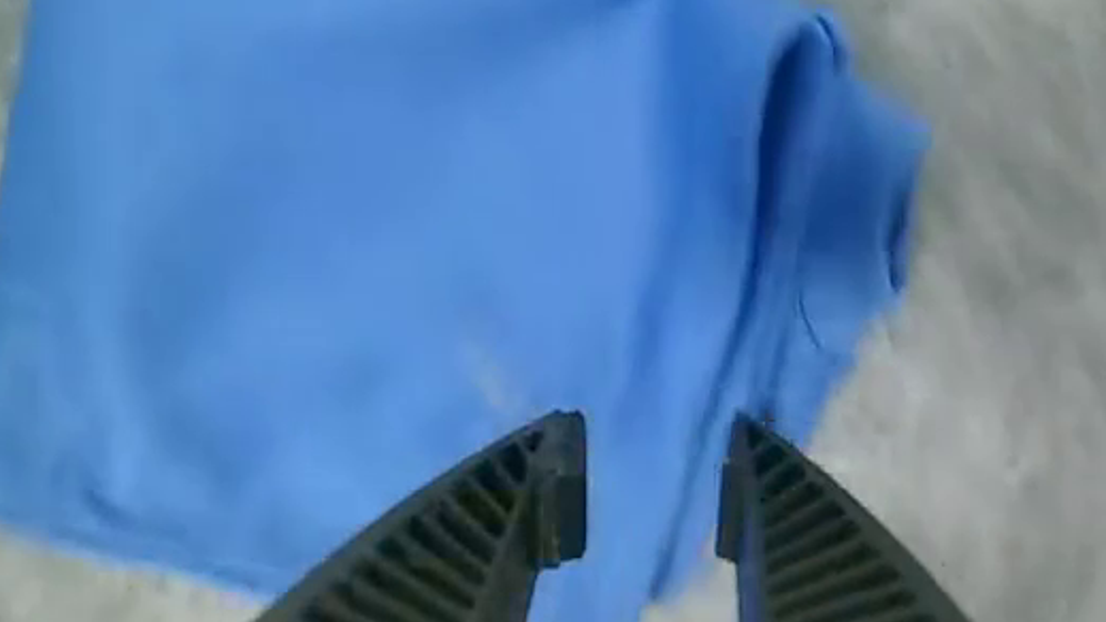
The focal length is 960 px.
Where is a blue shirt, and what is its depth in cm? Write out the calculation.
Position in the image: (376, 201)
Opposite edges: (9, 136), (834, 380)
Span in pixels = √((834 - 9)² + (380 - 136)²) = 860 px
True span ≈ 17.9 cm
Depth = focal length × true span / span in pixels = 960 × 17.9 / 860 = 20.0 cm
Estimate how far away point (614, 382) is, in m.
0.208
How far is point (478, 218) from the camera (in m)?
0.202
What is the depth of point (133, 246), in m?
0.192
